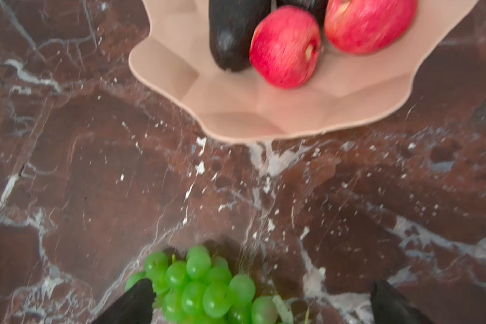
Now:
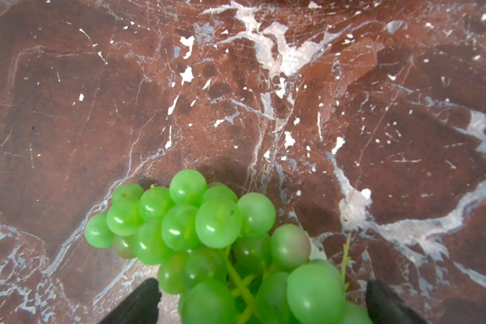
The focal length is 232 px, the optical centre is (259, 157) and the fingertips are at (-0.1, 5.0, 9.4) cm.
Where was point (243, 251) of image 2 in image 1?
[233, 314]
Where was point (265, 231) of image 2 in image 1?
[247, 303]
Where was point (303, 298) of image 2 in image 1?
out of view
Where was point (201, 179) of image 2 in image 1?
[207, 259]
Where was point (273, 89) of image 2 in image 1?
[261, 186]
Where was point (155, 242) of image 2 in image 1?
[177, 306]
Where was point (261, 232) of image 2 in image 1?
[245, 304]
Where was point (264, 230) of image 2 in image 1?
[247, 302]
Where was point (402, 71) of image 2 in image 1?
[352, 181]
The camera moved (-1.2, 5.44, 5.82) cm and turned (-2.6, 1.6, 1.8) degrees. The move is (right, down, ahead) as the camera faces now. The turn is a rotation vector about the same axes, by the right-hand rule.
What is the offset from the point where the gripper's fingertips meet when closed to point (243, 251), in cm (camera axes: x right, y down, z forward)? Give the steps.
Match in image 1: (233, 314)
Lens distortion: small, but non-square pixels can throw off triangulation
Estimated depth: about 9.8 cm
Right of the camera: about -0.6 cm
Down from the camera: about 3.7 cm
From the fingertips = (right, down, depth) - fingertips = (-0.6, 3.7, 9.8) - (-0.1, 5.0, 9.4) = (-0.5, -1.3, 0.4) cm
Is that point where the fingertips would close? maybe
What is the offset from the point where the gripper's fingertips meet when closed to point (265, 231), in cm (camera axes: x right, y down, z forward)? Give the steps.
Match in image 1: (247, 303)
Lens distortion: small, but non-square pixels can throw off triangulation
Estimated depth: about 10.2 cm
Right of the camera: about 0.3 cm
Down from the camera: about 3.1 cm
From the fingertips = (right, down, depth) - fingertips = (0.3, 3.1, 10.2) - (-0.1, 5.0, 9.4) = (0.4, -1.9, 0.8) cm
Is that point where the fingertips would close? no
